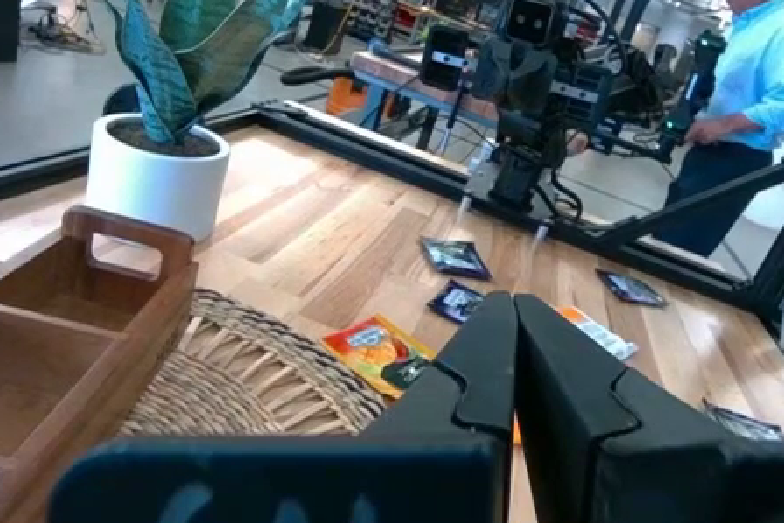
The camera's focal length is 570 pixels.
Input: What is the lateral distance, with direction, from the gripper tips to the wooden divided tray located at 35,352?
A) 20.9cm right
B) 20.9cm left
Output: B
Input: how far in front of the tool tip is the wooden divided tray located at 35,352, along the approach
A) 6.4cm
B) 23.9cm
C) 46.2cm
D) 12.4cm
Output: D
